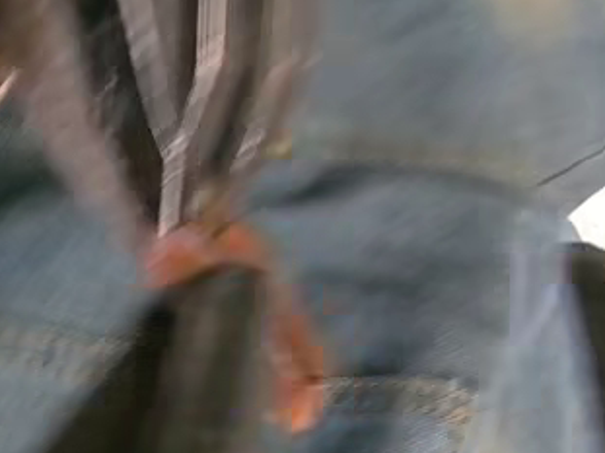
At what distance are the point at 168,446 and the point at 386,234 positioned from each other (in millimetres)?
191

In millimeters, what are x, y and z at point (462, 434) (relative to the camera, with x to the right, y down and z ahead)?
(50, 65, 233)

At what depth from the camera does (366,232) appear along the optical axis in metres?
0.252

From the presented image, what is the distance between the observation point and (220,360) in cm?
7.6

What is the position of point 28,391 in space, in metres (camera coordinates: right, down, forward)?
(-0.067, 0.040, 0.189)

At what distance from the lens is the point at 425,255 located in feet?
0.831

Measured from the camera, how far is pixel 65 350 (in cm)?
19.5

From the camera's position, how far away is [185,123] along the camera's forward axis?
0.327 ft

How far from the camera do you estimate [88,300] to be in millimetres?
199

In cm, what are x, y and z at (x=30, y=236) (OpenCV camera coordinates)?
(-6.7, 0.2, 19.2)

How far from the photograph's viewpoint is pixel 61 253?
0.642 ft

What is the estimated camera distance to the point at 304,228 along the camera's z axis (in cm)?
24.6

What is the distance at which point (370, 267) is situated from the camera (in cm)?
24.8
